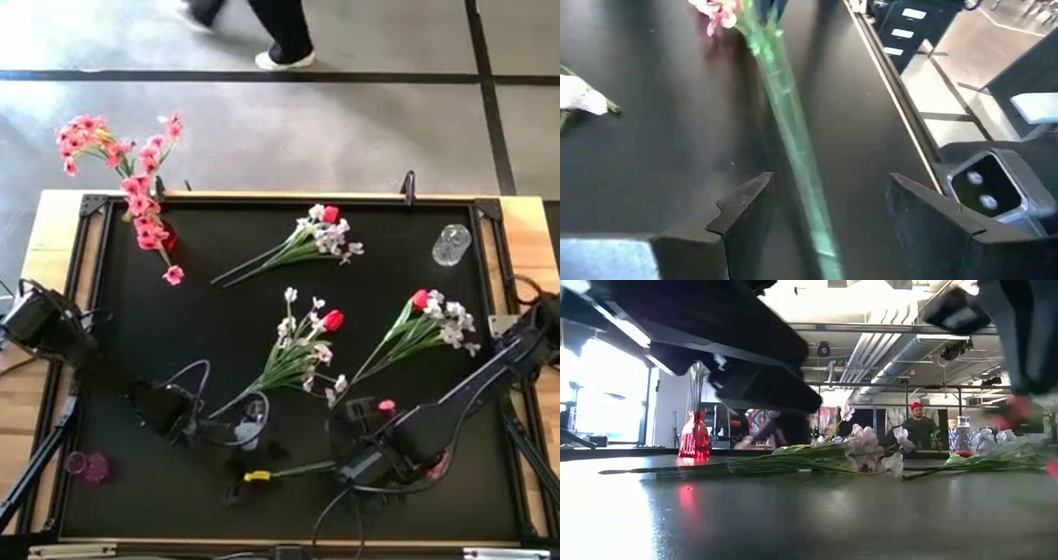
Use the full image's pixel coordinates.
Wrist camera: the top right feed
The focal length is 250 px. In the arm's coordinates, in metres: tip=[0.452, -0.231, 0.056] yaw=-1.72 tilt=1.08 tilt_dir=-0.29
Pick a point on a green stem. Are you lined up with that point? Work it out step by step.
Green stem: pixel (789, 140)
Where the gripper would land if lowered vertically: (804, 233)
Offset right in the picture ≈ -0.013 m
Offset up in the picture ≈ 0.069 m
Picture right, in the arm's axes = (cos(yaw), sin(yaw)) = (cos(-1.72), sin(-1.72)) = (-0.149, -0.989)
Picture up, in the arm's axes = (-sin(yaw), cos(yaw)) = (0.989, -0.149)
Move = offset right · picture right + offset up · picture up = -0.013 · (-0.149, -0.989) + 0.069 · (0.989, -0.149) = (0.070, 0.003) m
New position = tip + move = (0.452, -0.231) + (0.070, 0.003) = (0.522, -0.228) m
Length of the move = √(0.070² + 0.003²) = 0.070 m
Lined up (within 0.02 m)? 0.070 ≥ 0.02, so no
